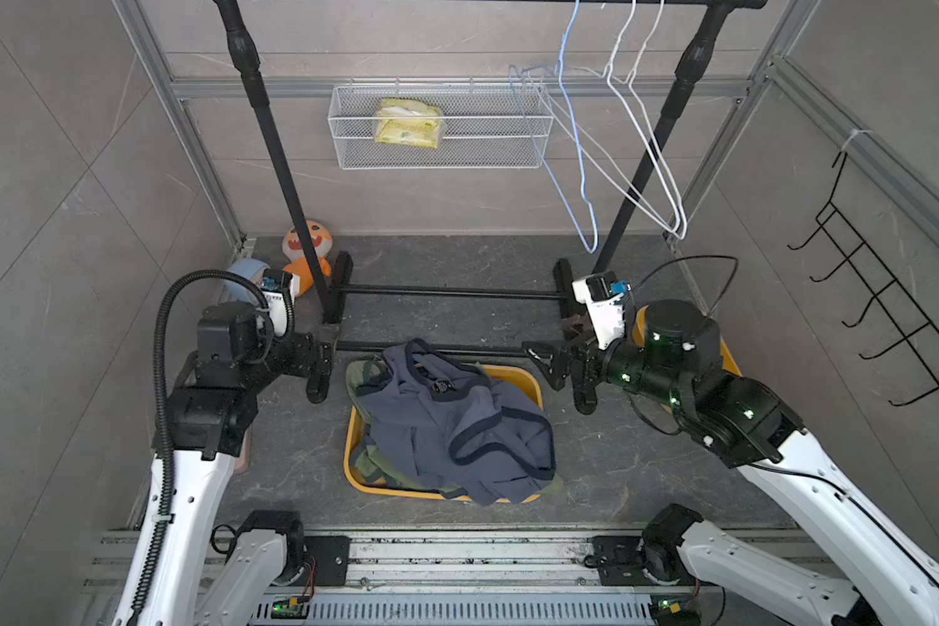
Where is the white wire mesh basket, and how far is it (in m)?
(387, 127), 0.883 m
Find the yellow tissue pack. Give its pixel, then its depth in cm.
(400, 121), 87.9 cm
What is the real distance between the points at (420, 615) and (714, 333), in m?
0.61
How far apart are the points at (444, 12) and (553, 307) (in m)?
0.67
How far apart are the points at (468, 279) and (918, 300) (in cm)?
77.8
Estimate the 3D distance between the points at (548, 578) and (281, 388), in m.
0.60
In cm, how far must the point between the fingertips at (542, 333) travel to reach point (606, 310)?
12.1
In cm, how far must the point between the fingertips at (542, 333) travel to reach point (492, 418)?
15.5
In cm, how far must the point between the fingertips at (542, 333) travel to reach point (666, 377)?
18.4
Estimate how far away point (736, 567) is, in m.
0.57
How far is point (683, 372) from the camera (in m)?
0.49
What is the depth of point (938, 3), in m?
0.62
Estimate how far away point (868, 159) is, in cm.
68.8
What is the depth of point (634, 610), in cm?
71.2
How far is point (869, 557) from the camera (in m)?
0.40
